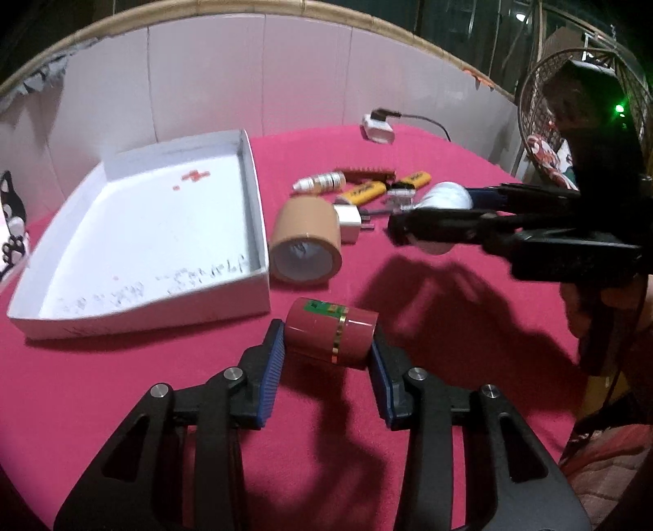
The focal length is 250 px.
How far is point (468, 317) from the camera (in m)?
0.173
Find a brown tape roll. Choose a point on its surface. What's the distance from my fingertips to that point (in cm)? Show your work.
Where the fingertips would meet: at (322, 333), depth ≈ 13.1 cm
Brown tape roll: at (318, 225), depth ≈ 16.1 cm
Forward = object depth - fingertip depth = 16.1 - 13.1 = 3.0 cm
Right of the fingertips ≈ -0.3 cm
Down from the fingertips ≈ -6.2 cm
Distance = √(forward² + right² + down²) = √(3.0² + (-0.3)² + (-6.2)²) = 6.9 cm
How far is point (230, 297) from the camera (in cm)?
14.0
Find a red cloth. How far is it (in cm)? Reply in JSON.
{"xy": [325, 465], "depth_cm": 10.0}
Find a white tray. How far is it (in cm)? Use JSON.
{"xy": [146, 248], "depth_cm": 19.1}
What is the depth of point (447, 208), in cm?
11.7
